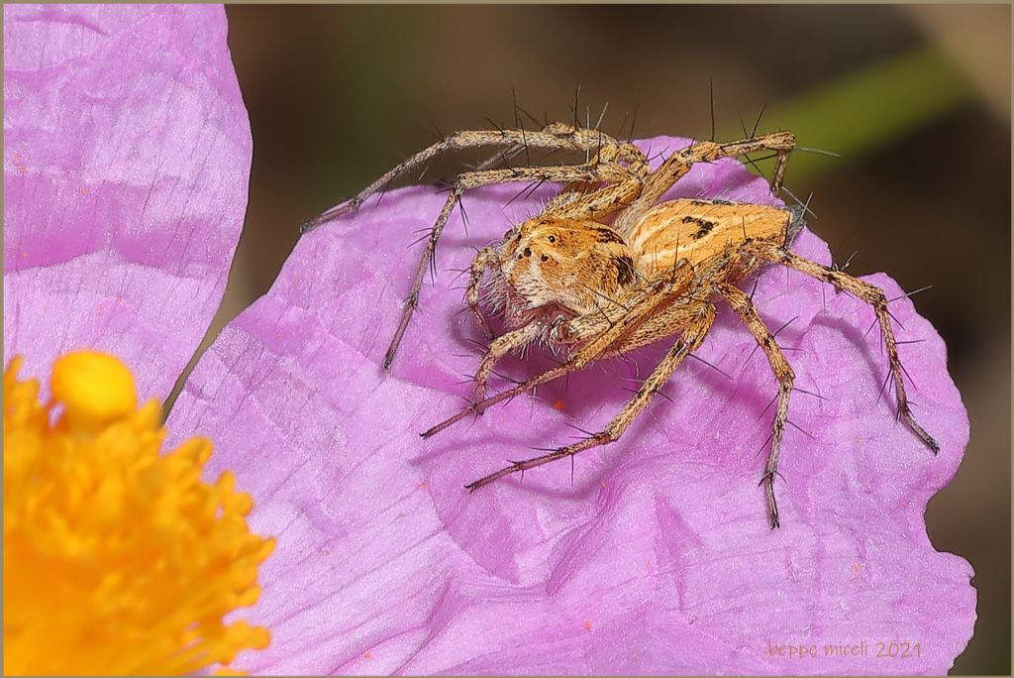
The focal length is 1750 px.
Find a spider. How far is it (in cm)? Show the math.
Pixel: (623, 270)
Edge pixels: (313, 219), (886, 315)
Span in the image = sqrt((886 - 313)**2 + (315 - 219)**2) = 581 px
True span ~ 1.4 cm
Distance = focal length * true span / span in the image = 1750 * 1.4 / 581 = 4.2 cm
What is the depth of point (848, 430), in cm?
3.9
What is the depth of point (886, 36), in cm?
6.2
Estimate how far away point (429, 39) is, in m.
0.06
